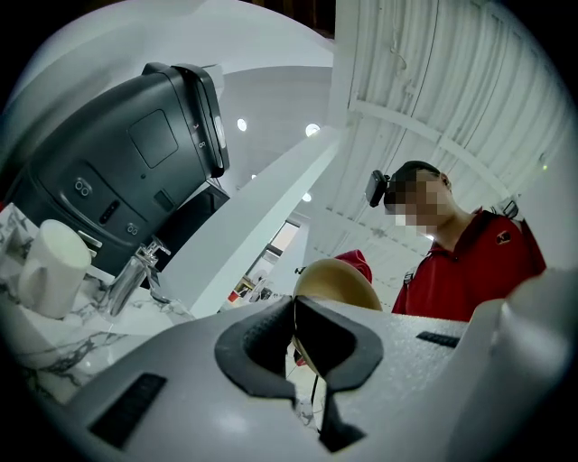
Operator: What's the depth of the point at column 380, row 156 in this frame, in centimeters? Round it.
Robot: 146
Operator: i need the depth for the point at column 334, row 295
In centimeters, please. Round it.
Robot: 14
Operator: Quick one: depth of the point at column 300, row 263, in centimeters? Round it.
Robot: 584
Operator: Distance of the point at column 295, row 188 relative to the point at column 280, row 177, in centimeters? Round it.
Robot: 11
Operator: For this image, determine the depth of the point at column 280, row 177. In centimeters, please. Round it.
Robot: 75
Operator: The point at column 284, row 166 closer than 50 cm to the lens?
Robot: Nope
